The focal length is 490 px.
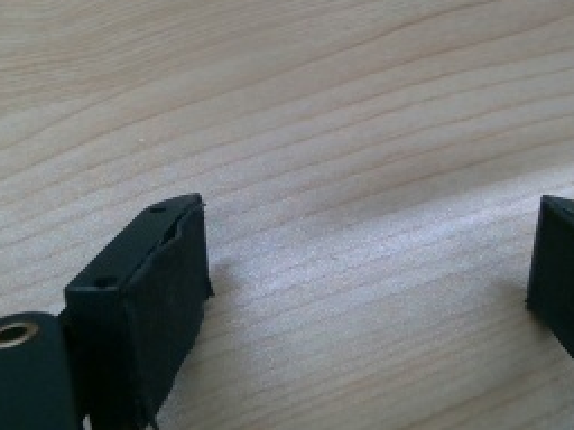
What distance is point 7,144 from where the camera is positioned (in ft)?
0.423

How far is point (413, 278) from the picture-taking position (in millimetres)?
106

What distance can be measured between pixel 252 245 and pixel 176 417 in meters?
0.038

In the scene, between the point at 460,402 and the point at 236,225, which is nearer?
the point at 460,402

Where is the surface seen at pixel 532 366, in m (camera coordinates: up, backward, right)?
(-0.031, -0.096, 0.050)

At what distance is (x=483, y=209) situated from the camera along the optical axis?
0.371ft

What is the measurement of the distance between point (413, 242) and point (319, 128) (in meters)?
0.039

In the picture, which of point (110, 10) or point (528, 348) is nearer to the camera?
point (528, 348)

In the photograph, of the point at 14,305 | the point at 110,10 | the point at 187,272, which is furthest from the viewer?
the point at 110,10

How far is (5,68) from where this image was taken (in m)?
0.142

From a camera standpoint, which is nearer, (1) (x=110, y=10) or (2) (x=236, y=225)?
(2) (x=236, y=225)

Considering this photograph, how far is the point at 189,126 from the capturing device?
5.08 inches

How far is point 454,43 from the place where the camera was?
13.8cm

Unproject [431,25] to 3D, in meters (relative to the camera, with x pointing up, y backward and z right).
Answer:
(0.057, -0.142, 0.044)

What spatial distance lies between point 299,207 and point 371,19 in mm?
69

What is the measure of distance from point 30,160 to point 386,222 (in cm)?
9.1

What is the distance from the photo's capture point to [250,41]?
5.60 inches

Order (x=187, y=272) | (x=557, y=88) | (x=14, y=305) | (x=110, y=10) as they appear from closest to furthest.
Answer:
(x=187, y=272), (x=14, y=305), (x=557, y=88), (x=110, y=10)

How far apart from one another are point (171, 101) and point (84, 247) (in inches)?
1.77

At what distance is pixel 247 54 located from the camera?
140mm

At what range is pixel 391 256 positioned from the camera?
10.9 centimetres

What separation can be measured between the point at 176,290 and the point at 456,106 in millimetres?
90

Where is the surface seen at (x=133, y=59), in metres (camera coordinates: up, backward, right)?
(0.045, -0.141, -0.044)
